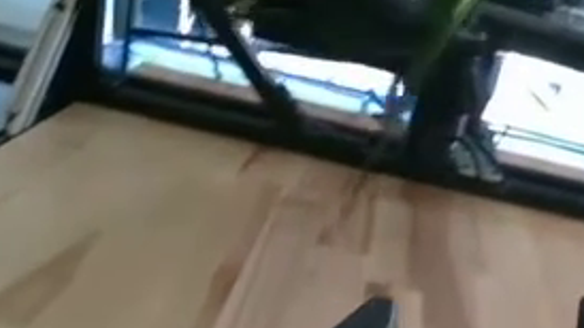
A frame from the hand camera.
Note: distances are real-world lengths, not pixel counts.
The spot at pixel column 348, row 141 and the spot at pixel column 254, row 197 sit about 14.7 cm from each other.
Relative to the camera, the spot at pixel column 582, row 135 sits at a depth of 343.6 cm.
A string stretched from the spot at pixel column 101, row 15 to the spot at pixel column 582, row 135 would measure 320.4 cm.
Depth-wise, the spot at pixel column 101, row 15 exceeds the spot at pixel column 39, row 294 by 27.4 cm.
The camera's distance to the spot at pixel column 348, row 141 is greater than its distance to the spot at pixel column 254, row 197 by 10.4 cm.
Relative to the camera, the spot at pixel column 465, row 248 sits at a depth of 59.1 cm.
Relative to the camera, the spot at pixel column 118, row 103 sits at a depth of 74.8 cm.
